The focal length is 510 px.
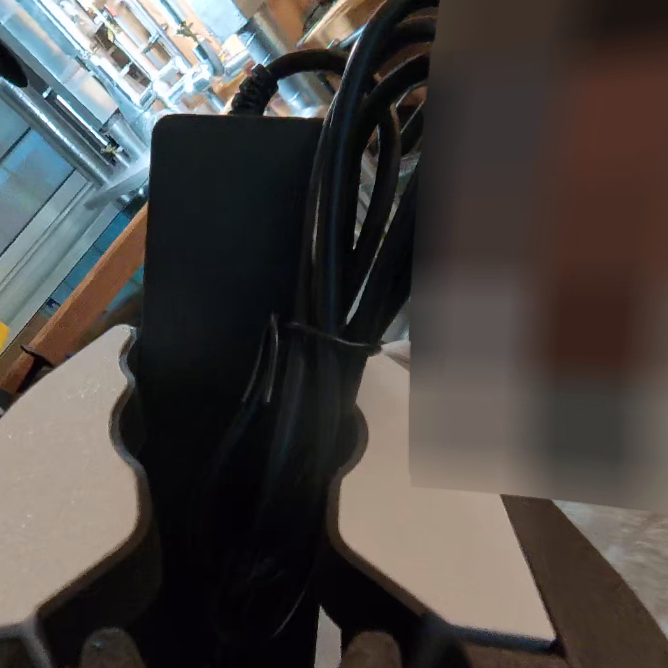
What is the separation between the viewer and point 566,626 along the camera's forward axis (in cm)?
6.5

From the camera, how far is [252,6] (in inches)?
103.37

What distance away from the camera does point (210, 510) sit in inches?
4.22

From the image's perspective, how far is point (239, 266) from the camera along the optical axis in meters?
0.108

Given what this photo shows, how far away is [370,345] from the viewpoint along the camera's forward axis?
0.341 feet

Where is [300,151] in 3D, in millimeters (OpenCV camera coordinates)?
(-8, -36, 106)

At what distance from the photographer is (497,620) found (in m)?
0.064

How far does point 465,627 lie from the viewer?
6.3cm

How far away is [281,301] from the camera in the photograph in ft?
0.357

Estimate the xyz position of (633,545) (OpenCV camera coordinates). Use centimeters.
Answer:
(15.2, 11.2, 29.2)

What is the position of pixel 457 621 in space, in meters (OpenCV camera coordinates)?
(0.014, 0.035, 0.063)

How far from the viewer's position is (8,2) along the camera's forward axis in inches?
163.13
